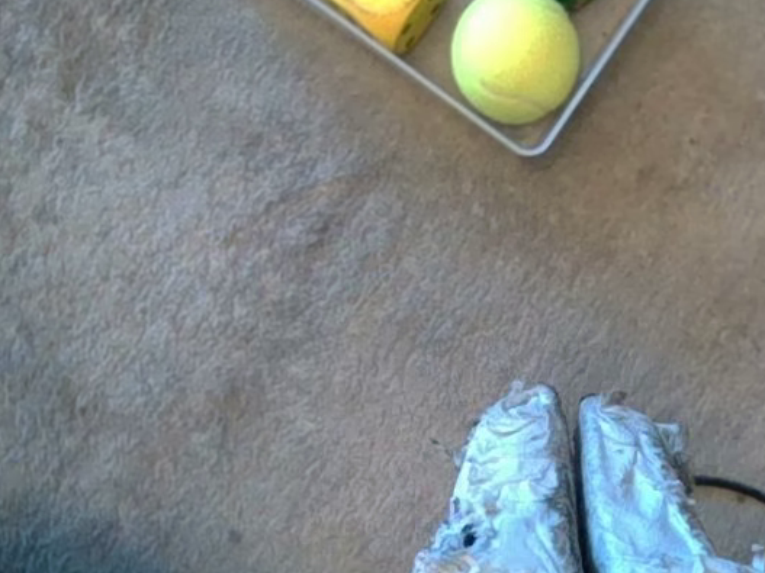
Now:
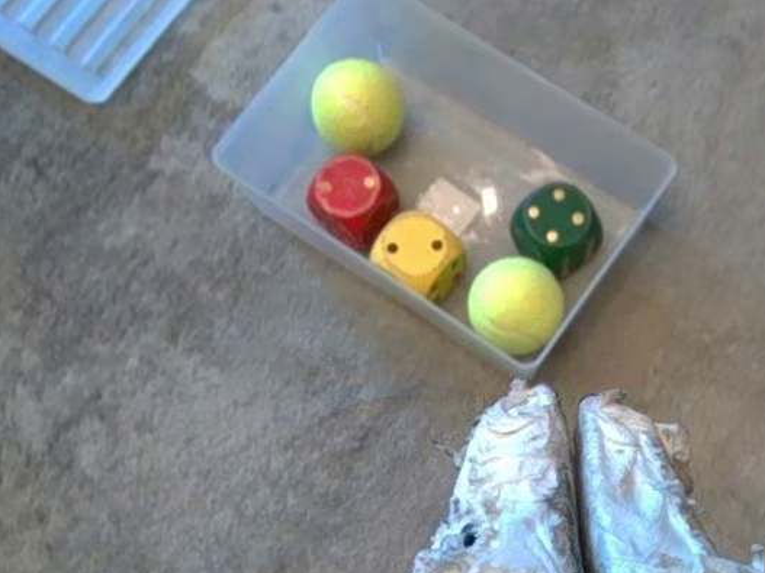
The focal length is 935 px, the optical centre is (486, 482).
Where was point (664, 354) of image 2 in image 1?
[705, 118]
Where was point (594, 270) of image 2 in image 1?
[622, 8]
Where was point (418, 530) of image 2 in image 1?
[394, 348]
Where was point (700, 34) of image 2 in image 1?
out of view
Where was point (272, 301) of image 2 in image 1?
[191, 39]
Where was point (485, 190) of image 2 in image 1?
out of view
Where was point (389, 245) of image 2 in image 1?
out of view
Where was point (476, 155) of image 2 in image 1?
out of view
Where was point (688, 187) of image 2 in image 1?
out of view
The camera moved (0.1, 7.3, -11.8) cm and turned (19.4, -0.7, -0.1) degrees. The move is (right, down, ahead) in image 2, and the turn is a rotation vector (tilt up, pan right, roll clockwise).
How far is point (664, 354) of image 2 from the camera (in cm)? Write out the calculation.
Match in image 1: (705, 118)
Lens distortion: small
Without the rotation = (705, 118) rotated by (-19.4, 0.7, 0.1) degrees = (702, 451)
Disparity in y = 451 - 354 = 97 px
Pixels from centre = 451 - 482 = -31 px
Depth = (focal length * move down - pixels from centre * move ahead) / disparity = (935 * 7.3 - (-31) * (-11.8)) / 97 = (6825.5 - 365.8) / 97 = 6459.7 / 97 = 66.6 cm
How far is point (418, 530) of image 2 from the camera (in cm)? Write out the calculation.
Match in image 1: (394, 348)
Lens distortion: small
Without the rotation = (394, 348) rotated by (-19.4, 0.7, 0.1) degrees = (405, 668)
Disparity in y = 668 - 530 = 138 px
Pixels from centre = 668 - 482 = 186 px
Depth = (focal length * move down - pixels from centre * move ahead) / disparity = (935 * 7.3 - 186 * (-11.8)) / 138 = (6825.5 - (-2194.8)) / 138 = 9020.3 / 138 = 65.4 cm
